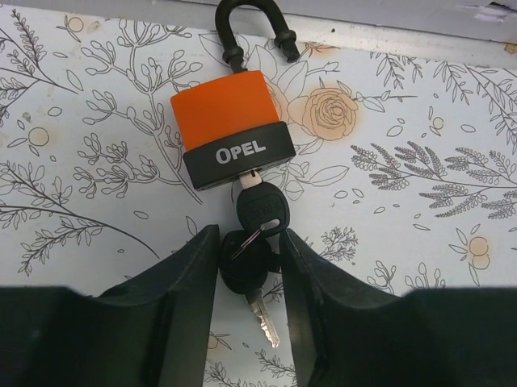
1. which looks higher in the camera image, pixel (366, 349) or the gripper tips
The gripper tips.
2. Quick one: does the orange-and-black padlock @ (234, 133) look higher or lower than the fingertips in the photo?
Higher.
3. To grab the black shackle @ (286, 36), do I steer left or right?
right
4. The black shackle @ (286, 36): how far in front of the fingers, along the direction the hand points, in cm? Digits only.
7.1
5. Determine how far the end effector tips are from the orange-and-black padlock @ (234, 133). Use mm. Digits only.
49
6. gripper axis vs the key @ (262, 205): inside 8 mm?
No.
